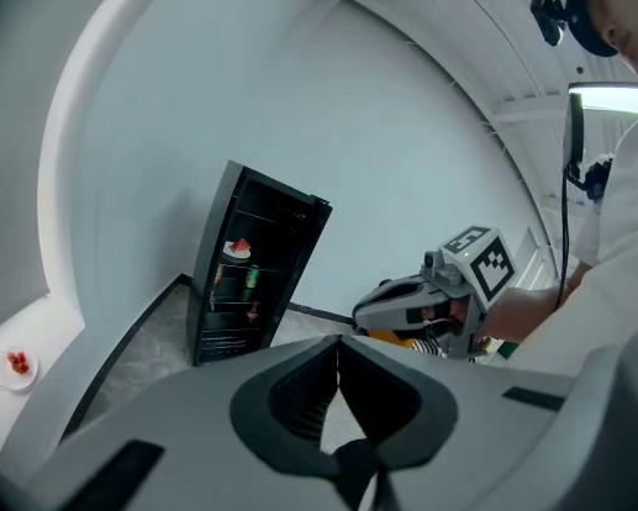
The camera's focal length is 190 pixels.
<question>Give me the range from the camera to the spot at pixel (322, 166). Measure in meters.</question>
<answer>about 1.29 meters</answer>
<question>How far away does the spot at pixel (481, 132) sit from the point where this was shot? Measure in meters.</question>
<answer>about 1.28 meters</answer>
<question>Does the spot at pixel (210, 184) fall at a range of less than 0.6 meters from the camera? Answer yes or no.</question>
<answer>no</answer>
